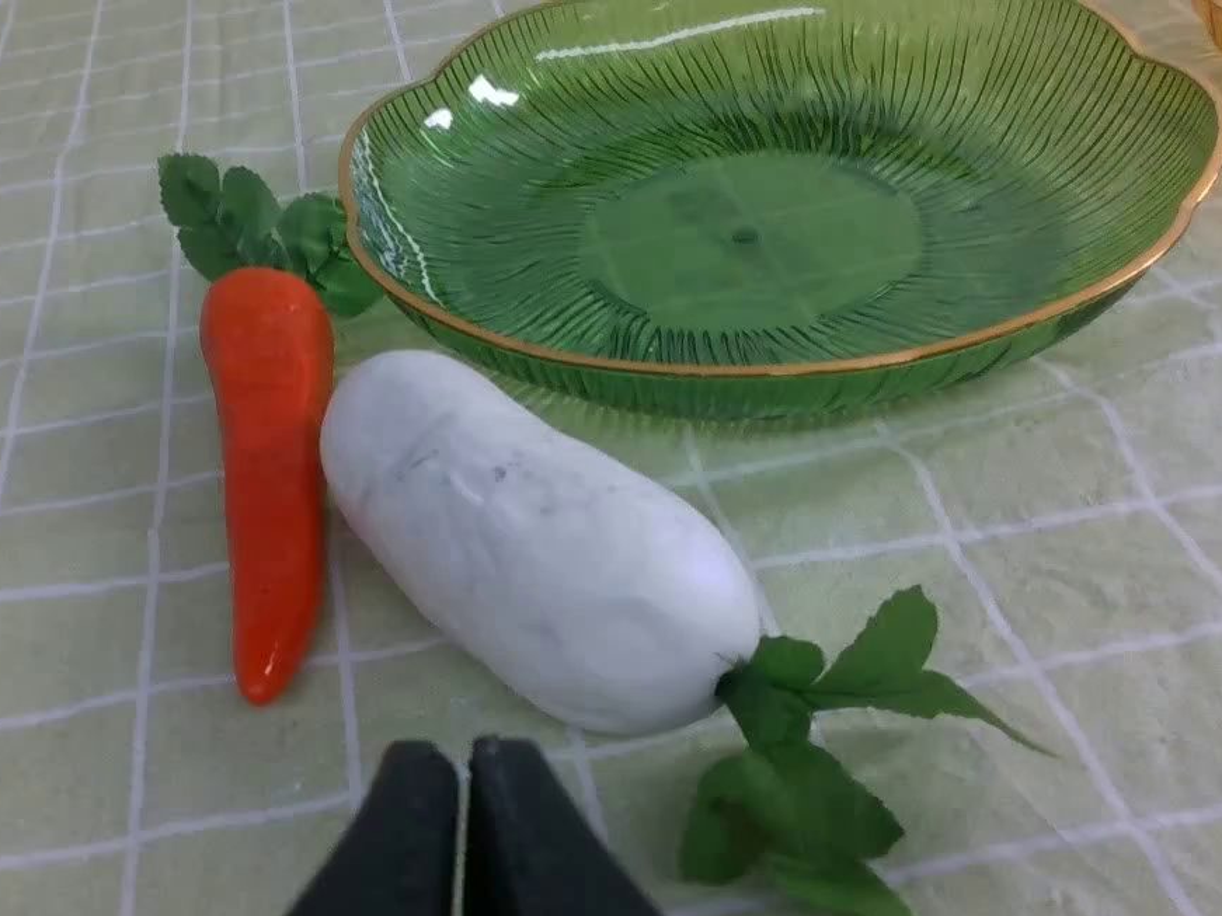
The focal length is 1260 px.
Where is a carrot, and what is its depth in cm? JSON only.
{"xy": [268, 254], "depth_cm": 37.4}
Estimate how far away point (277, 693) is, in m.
0.277
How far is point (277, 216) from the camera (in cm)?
38.6
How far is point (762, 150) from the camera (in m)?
0.433
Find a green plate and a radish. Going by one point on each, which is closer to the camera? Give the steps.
Green plate: at (724, 208), depth ≈ 41.3 cm
Radish: at (568, 570), depth ≈ 23.7 cm
Comparison: 23.7 < 41.3
Closer: radish
